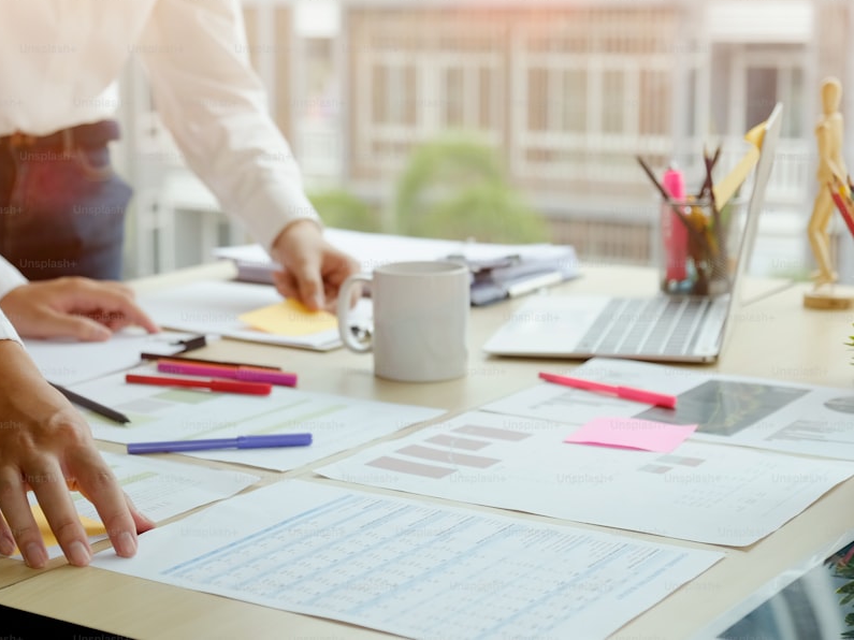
I'd like to know the distance between the blue marker at (226, 442) and the laptop at (641, 314).
(A) 1.8ft
(B) 3.7ft
(A) 1.8ft
Give me the depth of the yellow sticky note at (38, 517).
(A) 1.4ft
(B) 4.3ft
(C) 7.4ft
(D) 2.4ft
(B) 4.3ft
Estimate the distance that separates the yellow sticky note at (38, 517) and the white paper document at (246, 419).
(A) 1.7ft
(B) 0.8ft
(C) 3.7ft
(B) 0.8ft
Which of these two is the bigger thing: the white paper document at (246, 419), the blue marker at (226, 442)?
(A) the blue marker
(B) the white paper document
(B) the white paper document
